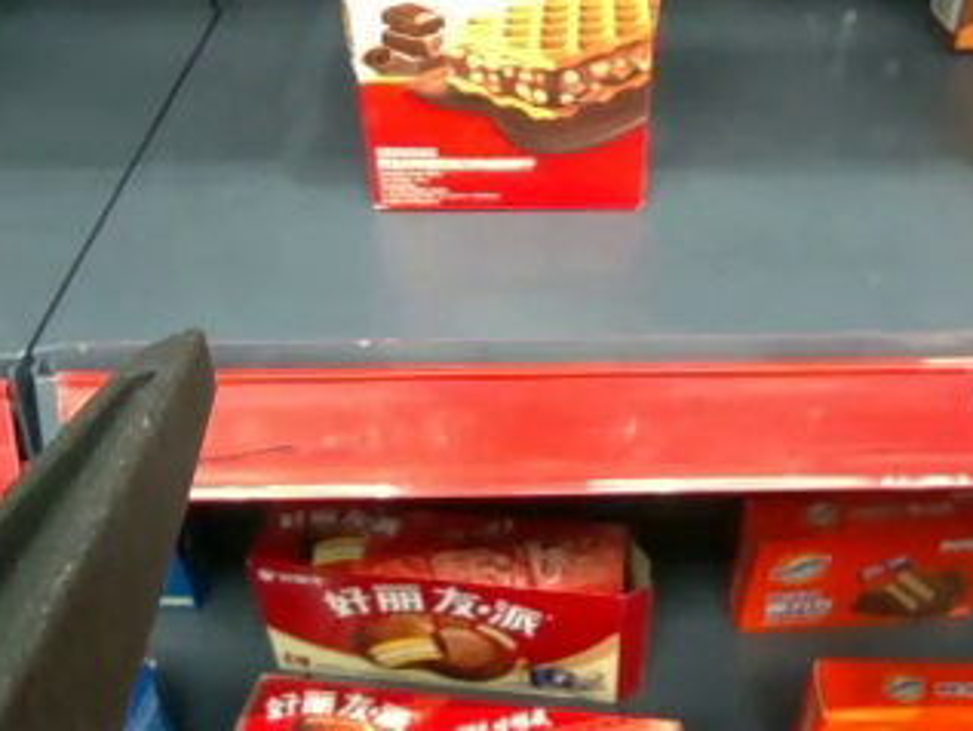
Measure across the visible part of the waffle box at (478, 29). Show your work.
Physical span ~ 10.8 cm
Edge pixels: (348, 29), (655, 29)
Span in pixels = 655 - 348 = 307 px
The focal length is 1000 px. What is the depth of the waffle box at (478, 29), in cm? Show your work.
Depth = focal length * physical span / span in pixels = 1000 * 10.8 / 307 = 35.2 cm
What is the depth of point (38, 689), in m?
0.078
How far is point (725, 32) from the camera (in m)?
0.510
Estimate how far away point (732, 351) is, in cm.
32.6
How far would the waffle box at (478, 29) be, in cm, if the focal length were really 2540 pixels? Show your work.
Depth = focal length * physical span / span in pixels = 2540 * 10.8 / 307 = 89.4 cm
